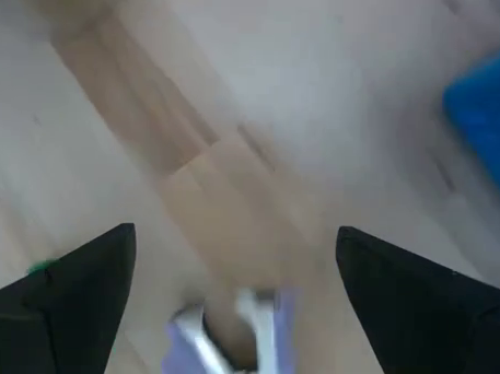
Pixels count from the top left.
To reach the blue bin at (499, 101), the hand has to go right.
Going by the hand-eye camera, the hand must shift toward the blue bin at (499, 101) up.
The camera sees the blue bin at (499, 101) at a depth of 0.080 m.
